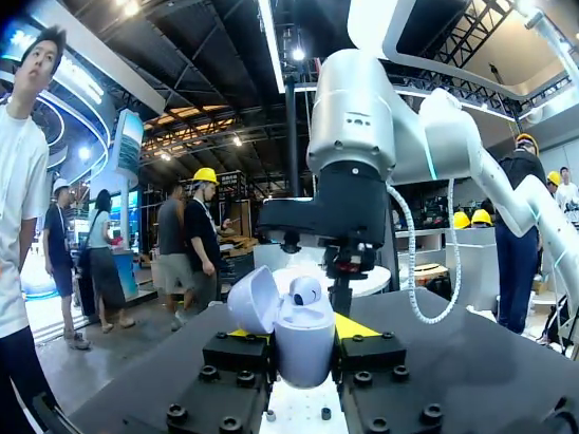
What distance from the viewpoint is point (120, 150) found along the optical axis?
2432 mm

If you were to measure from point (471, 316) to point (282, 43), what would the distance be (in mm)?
3465

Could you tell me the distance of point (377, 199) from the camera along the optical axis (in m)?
0.179

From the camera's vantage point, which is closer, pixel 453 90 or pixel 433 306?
pixel 433 306

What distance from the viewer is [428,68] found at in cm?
210.2

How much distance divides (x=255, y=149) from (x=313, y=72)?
3.364 metres

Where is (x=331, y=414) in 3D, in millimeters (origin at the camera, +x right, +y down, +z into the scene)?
(40, 206, 161)

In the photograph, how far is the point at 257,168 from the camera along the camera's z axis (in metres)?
6.108

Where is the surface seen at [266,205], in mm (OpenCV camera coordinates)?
(-20, -10, 191)

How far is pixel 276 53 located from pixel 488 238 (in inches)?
123.56

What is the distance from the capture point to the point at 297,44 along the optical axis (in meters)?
2.374

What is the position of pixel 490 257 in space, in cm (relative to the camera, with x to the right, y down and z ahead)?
(172.3, 31.5, 130.4)

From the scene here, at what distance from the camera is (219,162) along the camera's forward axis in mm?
6111

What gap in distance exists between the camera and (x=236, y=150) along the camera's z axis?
236.06 inches

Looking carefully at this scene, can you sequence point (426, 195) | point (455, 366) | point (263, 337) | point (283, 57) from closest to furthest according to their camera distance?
point (263, 337), point (455, 366), point (283, 57), point (426, 195)

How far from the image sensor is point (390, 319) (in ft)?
1.362

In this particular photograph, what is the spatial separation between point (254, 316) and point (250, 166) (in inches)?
247.54

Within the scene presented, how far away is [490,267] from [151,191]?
24.667 feet

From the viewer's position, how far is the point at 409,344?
0.292 meters

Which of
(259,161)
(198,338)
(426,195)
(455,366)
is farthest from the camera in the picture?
(259,161)

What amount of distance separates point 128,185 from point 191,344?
12.315ft

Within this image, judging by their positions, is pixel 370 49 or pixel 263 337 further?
pixel 370 49

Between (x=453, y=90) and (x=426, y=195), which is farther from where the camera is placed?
(x=426, y=195)
